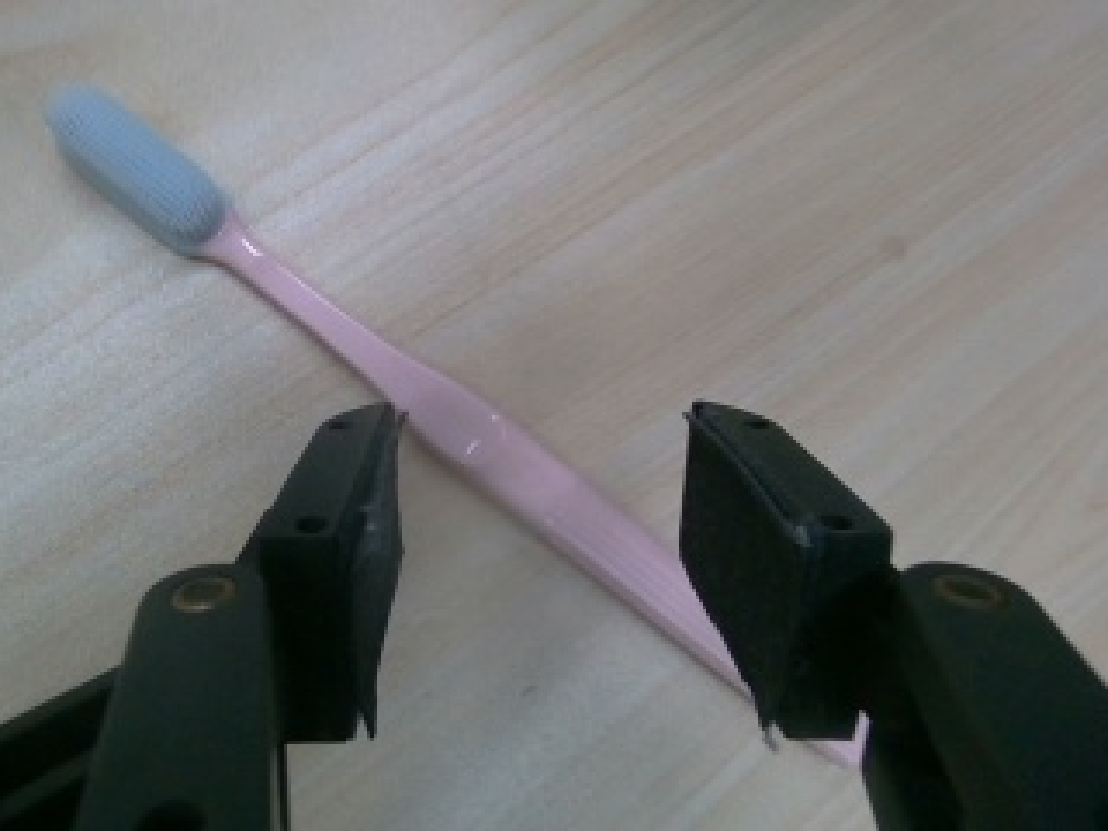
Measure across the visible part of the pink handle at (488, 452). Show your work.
Real span ≈ 1.3 cm
Edges: (469, 477), (512, 423)
Span in the image = √((512 − 469)² + (477 − 423)²) = 69 px
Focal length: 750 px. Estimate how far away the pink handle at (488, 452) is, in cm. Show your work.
Distance = focal length × real span / span in the image = 750 × 1.3 / 69 = 14.1 cm
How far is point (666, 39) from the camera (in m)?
0.149
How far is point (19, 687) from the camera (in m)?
0.115
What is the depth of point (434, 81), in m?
0.135
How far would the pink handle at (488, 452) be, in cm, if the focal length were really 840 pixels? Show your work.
Distance = focal length × real span / span in the image = 840 × 1.3 / 69 = 15.8 cm
